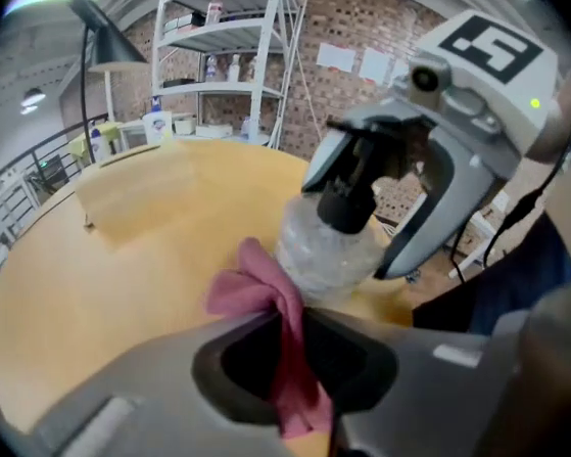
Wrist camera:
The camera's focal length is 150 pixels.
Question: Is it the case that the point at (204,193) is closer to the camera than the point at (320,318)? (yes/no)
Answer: no

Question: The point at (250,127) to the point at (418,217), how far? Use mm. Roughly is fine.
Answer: 1026 mm

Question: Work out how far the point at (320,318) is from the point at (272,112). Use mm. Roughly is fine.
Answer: 1541 mm

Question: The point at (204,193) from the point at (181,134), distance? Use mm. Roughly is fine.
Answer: 1252 mm

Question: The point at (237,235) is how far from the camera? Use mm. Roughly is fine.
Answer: 220 mm

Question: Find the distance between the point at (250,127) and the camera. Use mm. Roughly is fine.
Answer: 838 mm

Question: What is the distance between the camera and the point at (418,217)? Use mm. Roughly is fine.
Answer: 68 mm

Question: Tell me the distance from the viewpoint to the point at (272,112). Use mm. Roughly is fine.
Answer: 1178 mm

